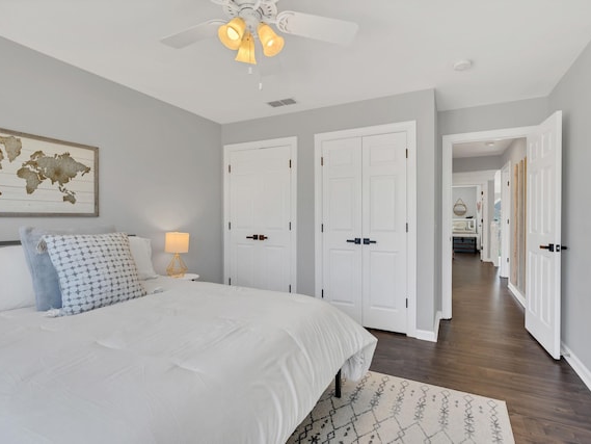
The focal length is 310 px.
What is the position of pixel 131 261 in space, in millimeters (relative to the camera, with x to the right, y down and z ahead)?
(-1073, 259, 2094)

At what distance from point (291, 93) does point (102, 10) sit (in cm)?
163

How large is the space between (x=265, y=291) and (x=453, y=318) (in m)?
2.62

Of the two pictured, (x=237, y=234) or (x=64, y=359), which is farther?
(x=237, y=234)

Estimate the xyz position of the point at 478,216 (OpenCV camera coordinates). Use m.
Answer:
(5.85, -0.16, 9.90)

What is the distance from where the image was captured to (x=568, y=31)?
204 centimetres

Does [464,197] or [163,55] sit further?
[464,197]

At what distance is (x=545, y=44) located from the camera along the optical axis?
219 cm

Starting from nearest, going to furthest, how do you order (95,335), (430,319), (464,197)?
(95,335) → (430,319) → (464,197)

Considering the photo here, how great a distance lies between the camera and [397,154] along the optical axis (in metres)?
3.12

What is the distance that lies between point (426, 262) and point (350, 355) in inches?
62.2

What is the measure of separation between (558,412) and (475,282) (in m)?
3.99

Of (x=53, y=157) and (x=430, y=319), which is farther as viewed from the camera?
(x=430, y=319)

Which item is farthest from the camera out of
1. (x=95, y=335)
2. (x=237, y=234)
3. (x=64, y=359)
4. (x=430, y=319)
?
(x=237, y=234)

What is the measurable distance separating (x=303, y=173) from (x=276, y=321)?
2.33 m

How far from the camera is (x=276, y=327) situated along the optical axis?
149cm

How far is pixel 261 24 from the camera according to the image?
5.51ft

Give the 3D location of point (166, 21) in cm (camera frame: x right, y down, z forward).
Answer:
(-81, -127, 202)

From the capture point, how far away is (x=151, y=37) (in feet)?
7.26

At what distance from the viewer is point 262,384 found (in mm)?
1140

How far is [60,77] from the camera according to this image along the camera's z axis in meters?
2.54

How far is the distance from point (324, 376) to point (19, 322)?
4.98 ft

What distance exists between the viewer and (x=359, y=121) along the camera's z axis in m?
3.29
